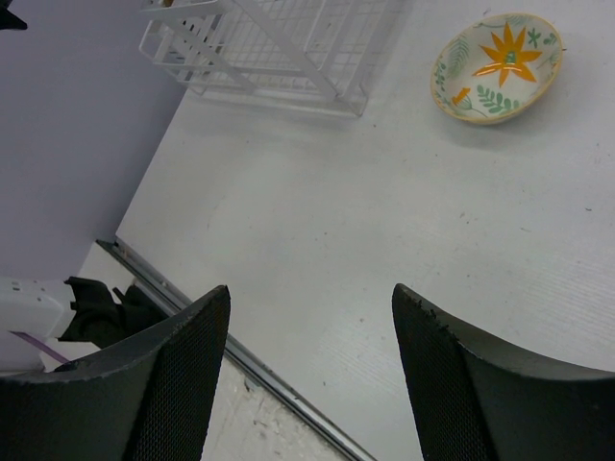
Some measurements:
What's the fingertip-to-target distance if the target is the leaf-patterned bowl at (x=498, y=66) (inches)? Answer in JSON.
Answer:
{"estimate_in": 15.2}
